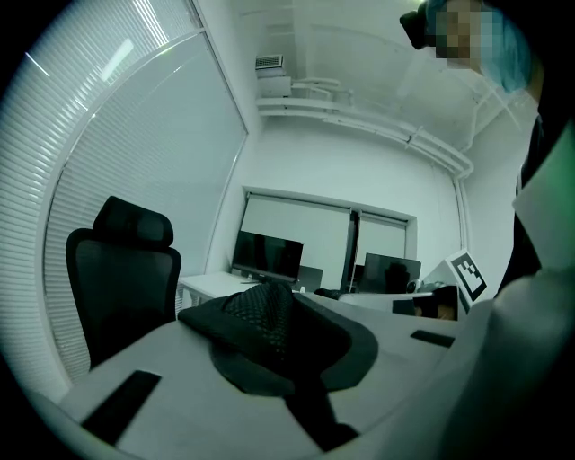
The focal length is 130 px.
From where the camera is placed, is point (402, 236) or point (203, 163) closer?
point (203, 163)

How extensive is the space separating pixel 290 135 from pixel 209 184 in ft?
4.74

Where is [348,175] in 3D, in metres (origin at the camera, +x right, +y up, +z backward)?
(0.764, 0.693, -1.590)

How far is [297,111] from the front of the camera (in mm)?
1492

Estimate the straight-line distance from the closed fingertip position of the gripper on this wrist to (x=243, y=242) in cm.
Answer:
124.2

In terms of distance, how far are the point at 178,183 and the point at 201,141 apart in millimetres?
394

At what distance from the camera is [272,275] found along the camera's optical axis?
3.952 ft

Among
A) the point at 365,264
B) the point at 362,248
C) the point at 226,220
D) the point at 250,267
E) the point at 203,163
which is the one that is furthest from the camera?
the point at 362,248

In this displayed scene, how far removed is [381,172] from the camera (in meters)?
1.58

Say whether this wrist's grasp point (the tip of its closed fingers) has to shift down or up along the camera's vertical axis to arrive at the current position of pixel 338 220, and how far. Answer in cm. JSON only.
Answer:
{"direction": "up", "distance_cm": 16.7}

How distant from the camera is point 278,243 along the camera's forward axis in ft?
4.04

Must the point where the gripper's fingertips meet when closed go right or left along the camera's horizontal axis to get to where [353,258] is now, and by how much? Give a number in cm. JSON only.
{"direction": "right", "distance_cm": 80.0}

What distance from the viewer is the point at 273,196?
175.0 centimetres

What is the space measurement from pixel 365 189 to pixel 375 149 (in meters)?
0.80

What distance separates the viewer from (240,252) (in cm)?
126.5

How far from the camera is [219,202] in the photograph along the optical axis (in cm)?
127.9

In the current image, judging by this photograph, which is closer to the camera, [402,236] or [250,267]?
[250,267]

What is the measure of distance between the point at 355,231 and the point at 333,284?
0.73 m

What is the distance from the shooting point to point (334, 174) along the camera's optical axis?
160.1 centimetres

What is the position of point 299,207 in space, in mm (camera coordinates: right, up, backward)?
(143, 286, -1690)

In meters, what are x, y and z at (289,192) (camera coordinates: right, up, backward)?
(0.018, 0.450, -1.615)

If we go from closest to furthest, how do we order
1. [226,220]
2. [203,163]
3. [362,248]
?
1. [203,163]
2. [226,220]
3. [362,248]

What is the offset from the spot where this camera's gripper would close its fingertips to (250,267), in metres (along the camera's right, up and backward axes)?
(-0.368, -0.303, -1.129)

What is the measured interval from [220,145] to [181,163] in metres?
0.48

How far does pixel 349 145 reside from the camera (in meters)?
1.70

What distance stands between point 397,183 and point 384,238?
2.607ft

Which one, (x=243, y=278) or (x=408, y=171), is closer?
(x=243, y=278)
